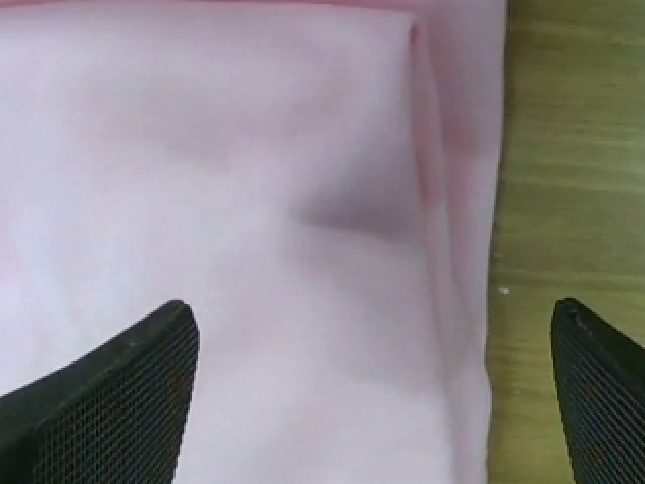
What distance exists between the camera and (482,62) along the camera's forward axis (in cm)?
17.5

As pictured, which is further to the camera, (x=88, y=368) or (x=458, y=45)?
(x=458, y=45)

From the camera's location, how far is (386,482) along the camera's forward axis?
21.5cm

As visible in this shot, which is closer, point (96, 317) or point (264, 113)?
point (264, 113)

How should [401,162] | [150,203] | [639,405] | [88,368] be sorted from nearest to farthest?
[639,405] < [88,368] < [401,162] < [150,203]

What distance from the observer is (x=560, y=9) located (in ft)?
0.556

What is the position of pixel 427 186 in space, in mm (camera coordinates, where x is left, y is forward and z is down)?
(-23, 172, -12)

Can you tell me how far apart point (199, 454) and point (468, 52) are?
132 mm

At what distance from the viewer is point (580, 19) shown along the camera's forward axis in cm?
16.9

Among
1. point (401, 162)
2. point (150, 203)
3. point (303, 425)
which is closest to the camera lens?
point (401, 162)

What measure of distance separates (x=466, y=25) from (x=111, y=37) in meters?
0.078

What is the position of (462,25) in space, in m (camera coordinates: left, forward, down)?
(-0.030, 0.171, -0.047)

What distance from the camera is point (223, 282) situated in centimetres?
19.5

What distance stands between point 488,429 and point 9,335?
14.0 centimetres

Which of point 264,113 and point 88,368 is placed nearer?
point 88,368

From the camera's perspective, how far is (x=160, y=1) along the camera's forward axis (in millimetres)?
183

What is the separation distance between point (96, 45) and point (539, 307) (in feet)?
0.415

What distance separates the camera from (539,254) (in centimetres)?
20.1

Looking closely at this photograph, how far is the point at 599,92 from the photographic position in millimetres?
176

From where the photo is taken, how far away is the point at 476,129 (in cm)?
18.3

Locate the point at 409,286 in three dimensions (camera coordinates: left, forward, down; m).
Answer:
(-0.020, 0.182, 0.010)

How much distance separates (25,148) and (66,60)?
26 mm

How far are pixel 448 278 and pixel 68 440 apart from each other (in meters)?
0.111
